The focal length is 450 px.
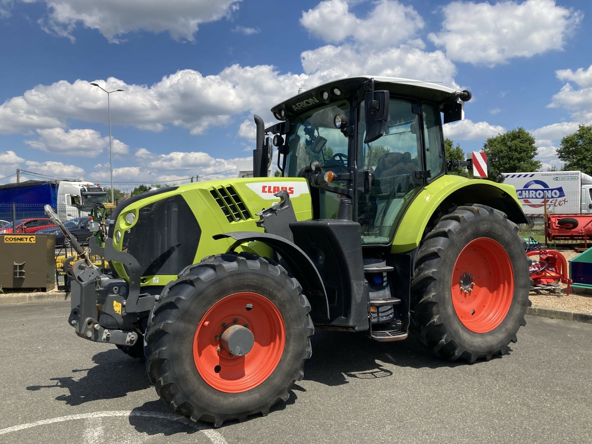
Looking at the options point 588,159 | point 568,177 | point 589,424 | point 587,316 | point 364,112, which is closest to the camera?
point 589,424

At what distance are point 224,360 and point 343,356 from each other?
1765 millimetres

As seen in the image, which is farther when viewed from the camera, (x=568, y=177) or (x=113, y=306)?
(x=568, y=177)

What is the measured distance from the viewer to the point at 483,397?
3.75 metres

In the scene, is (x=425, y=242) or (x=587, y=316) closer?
(x=425, y=242)

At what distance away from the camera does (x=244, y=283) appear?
3.41m

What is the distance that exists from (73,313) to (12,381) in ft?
4.60

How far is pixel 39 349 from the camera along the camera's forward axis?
538cm

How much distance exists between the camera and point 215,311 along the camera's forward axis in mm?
3439

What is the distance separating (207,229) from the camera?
155 inches

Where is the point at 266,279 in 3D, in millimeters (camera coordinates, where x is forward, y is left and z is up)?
(3512, 224, -442)

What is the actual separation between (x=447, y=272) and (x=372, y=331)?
3.07ft

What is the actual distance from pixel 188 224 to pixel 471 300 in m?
3.17

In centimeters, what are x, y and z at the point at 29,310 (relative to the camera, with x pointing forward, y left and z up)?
(782, 458, -153)

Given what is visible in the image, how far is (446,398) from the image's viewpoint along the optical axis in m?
3.74

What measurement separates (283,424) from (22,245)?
7966 mm

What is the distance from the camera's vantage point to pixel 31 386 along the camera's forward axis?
4.19 metres

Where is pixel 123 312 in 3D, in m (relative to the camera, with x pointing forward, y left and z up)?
(3.66, 1.39, -0.73)

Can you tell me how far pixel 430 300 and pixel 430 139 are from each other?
6.10ft

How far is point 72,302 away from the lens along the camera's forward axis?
3.68 m

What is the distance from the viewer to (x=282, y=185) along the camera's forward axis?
4.34m

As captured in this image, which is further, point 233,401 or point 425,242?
point 425,242

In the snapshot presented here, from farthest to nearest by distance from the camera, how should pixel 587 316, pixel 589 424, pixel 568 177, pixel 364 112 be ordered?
pixel 568 177 → pixel 587 316 → pixel 364 112 → pixel 589 424
